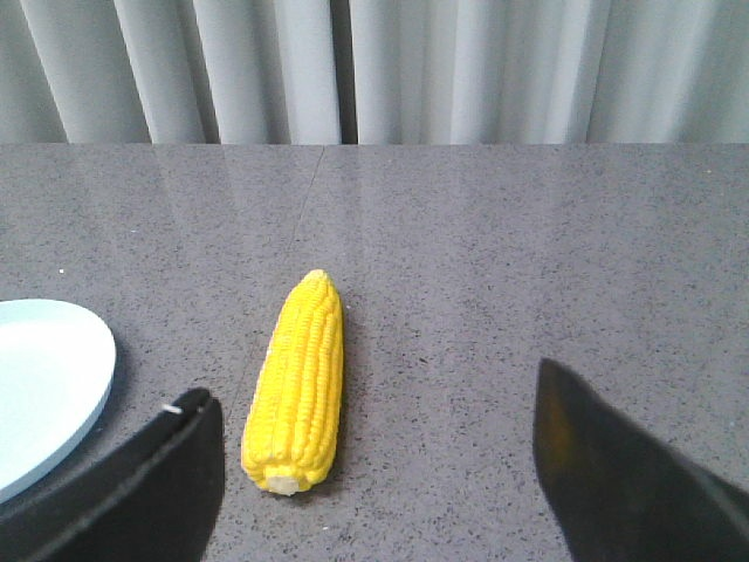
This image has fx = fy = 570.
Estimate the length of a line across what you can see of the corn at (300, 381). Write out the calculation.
True span ≈ 4.9 cm
Edge pixels: (260, 373), (340, 390)
Span in the image = sqrt((340 - 260)^2 + (390 - 373)^2) = 82 px
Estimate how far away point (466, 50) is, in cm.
62.4
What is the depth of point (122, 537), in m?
0.074
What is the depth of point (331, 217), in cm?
55.9
